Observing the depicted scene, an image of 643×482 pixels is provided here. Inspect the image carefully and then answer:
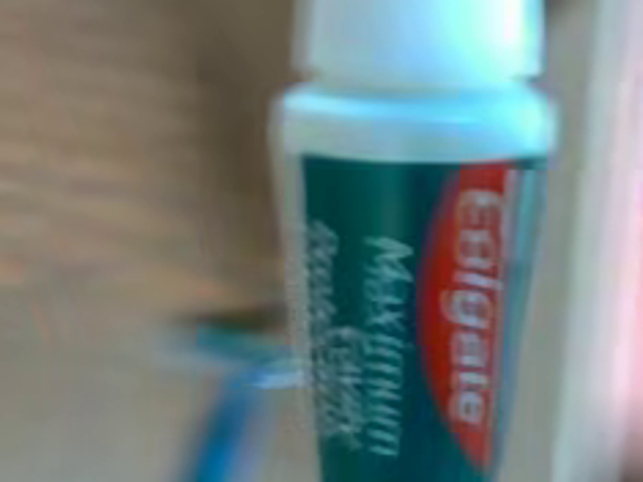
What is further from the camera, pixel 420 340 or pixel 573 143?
pixel 573 143

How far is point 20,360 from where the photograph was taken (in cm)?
27.9

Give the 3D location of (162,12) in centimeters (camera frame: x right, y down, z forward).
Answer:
(-5.1, -7.4, 30.2)

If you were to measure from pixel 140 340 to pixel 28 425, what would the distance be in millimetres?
42

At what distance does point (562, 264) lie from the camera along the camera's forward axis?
0.739 ft

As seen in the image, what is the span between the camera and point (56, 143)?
291mm

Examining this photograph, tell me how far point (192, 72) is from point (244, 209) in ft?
0.158

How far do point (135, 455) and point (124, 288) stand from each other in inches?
2.07

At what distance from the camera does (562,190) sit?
23.5 centimetres

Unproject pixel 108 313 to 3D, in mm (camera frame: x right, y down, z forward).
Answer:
(-67, 23, 284)

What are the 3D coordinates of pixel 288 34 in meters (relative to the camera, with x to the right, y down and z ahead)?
(-0.010, -0.069, 0.307)

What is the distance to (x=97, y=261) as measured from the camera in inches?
11.27

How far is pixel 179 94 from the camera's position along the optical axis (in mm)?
298

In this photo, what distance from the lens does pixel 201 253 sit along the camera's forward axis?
29.1 cm

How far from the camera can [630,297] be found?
304 millimetres

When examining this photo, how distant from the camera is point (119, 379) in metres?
0.281

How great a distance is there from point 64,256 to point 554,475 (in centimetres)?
16.5

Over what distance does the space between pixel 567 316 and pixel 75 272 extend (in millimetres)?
154

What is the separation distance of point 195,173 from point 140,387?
0.071 meters
